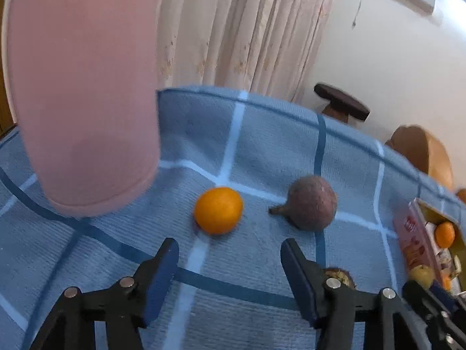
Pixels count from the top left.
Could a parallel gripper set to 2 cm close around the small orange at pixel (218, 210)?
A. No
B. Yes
A. No
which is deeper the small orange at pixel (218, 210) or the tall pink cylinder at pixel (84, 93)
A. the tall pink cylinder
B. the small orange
B. the small orange
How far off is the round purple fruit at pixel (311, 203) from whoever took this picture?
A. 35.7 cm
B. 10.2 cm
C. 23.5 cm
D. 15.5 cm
D. 15.5 cm
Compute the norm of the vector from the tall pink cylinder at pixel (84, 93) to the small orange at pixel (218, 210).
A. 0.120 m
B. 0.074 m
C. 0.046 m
A. 0.120 m
